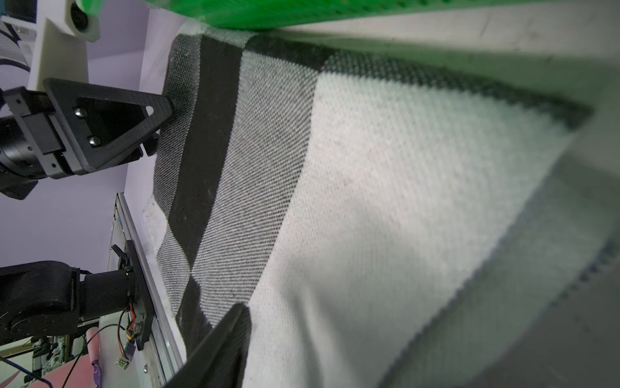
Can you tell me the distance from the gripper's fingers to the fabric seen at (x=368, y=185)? Approximately 2.3 in.
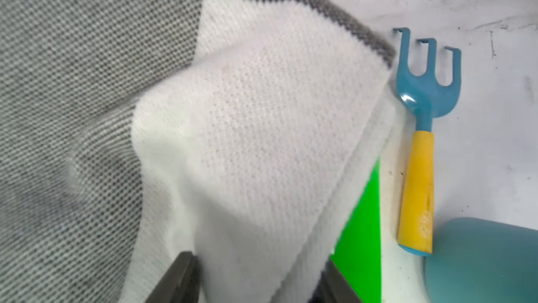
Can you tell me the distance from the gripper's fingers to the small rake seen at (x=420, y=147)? Approximately 8.6 in.
